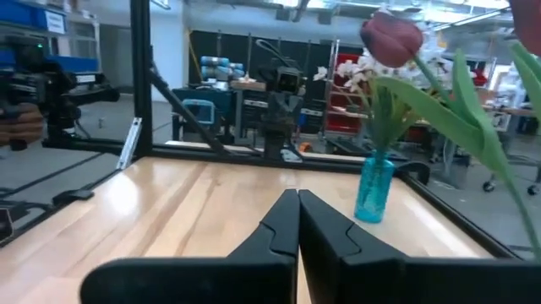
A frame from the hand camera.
Laying a cloth over one half of the frame, right or left, which half leaves the blue vase covered?

right

If someone wrongly assumed the blue vase and the broad green leaf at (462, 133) were equally far from the camera, would they underestimate or overestimate how big the broad green leaf is compared with the blue vase?

overestimate

If pixel size alone were used to judge real size, would that method overestimate or underestimate the broad green leaf relative to the blue vase?

overestimate

Is the left half of the image free of the blue vase?

yes

